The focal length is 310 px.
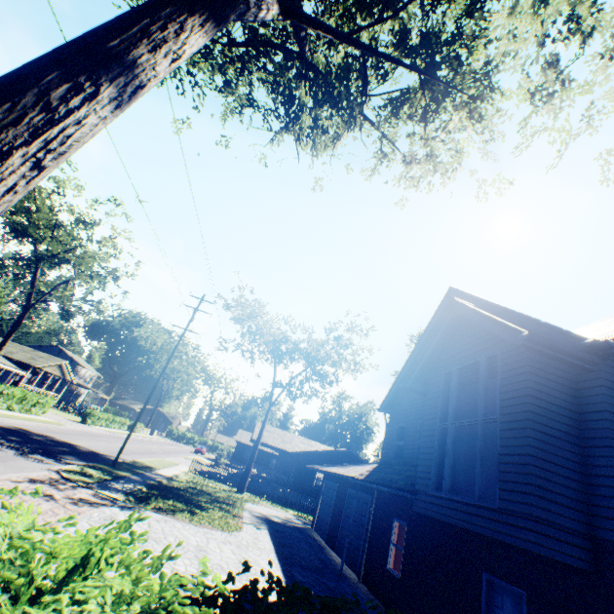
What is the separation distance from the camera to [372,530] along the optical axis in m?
13.0

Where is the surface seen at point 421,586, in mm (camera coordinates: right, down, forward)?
(3352, 8143, 9114)

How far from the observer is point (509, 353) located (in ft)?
24.2

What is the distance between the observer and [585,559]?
531cm

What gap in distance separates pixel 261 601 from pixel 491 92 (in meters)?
11.5

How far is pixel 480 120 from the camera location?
27.6ft

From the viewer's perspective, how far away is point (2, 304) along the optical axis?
196 feet

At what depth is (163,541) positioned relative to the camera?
9.47 meters

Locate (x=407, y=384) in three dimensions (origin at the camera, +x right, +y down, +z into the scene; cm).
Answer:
(352, 270, 1082)

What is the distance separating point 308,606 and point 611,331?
343 inches

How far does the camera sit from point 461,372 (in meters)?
10.9

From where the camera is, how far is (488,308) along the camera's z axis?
10027mm

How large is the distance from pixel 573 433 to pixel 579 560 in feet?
7.04

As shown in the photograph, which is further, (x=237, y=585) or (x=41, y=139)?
(x=237, y=585)

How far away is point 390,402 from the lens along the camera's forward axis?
1558cm

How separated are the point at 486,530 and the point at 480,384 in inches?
123

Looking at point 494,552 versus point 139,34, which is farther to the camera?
point 494,552

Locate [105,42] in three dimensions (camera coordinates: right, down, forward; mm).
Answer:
(-1462, -1925, 2268)

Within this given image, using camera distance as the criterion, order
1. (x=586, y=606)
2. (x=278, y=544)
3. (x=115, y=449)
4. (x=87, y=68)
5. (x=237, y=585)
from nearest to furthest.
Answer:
1. (x=87, y=68)
2. (x=586, y=606)
3. (x=237, y=585)
4. (x=278, y=544)
5. (x=115, y=449)

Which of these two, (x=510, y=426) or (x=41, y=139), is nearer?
(x=41, y=139)

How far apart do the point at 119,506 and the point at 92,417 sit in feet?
120

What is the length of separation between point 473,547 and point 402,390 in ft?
24.4

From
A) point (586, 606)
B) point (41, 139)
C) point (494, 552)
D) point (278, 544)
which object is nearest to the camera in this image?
point (41, 139)
